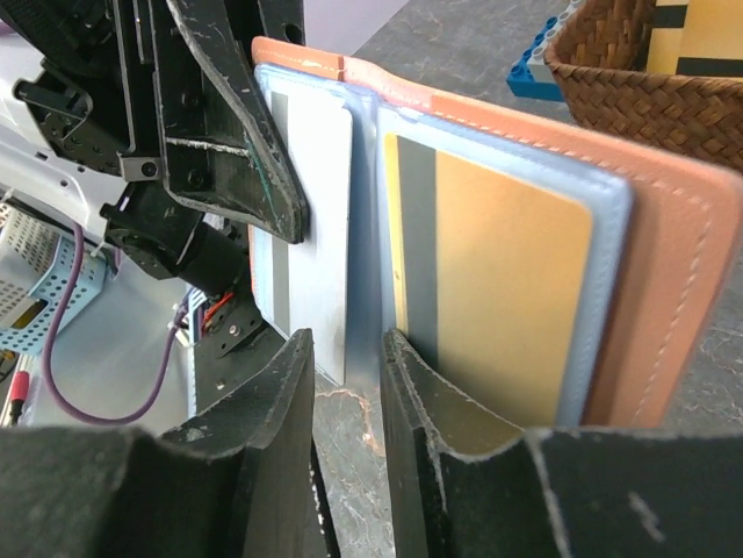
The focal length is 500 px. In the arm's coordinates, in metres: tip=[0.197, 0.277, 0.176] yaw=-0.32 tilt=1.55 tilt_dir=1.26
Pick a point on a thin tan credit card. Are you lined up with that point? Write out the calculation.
Thin tan credit card: pixel (487, 301)
Spot straight below the gripper: (347, 336)
Error right in the picture ≈ 0.049 m
Error up in the picture ≈ -0.017 m, after correcting for the viewing angle (in raw pixels, the point is above the landing spot)
Picture right, in the arm's axes = (cos(yaw), sin(yaw)) = (cos(-0.32), sin(-0.32)) = (0.949, -0.315)
Picture up, in the arm's axes = (-sin(yaw), cos(yaw)) = (0.315, 0.949)
Move = error right × picture right + error up × picture up = 0.049 × (0.949, -0.315) + (-0.017) × (0.315, 0.949) = (0.041, -0.032) m
New position = tip + move = (0.197, 0.277) + (0.041, -0.032) = (0.238, 0.245) m
Distance to move = √(0.041² + (-0.032)²) = 0.052 m
Lined up (within 0.02 m)? 0.052 ≥ 0.02, so no
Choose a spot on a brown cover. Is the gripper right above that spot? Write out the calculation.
Brown cover: pixel (694, 198)
Spot straight below the gripper: (347, 336)
Error right in the picture ≈ 0.088 m
Error up in the picture ≈ -0.025 m, after correcting for the viewing angle (in raw pixels, the point is above the landing spot)
Picture right, in the arm's axes = (cos(yaw), sin(yaw)) = (cos(-0.32), sin(-0.32)) = (0.949, -0.315)
Picture up, in the arm's axes = (-sin(yaw), cos(yaw)) = (0.315, 0.949)
Move = error right × picture right + error up × picture up = 0.088 × (0.949, -0.315) + (-0.025) × (0.315, 0.949) = (0.076, -0.051) m
New position = tip + move = (0.197, 0.277) + (0.076, -0.051) = (0.273, 0.226) m
Distance to move = √(0.076² + (-0.051)²) = 0.092 m
Lined up (within 0.02 m)? 0.092 ≥ 0.02, so no
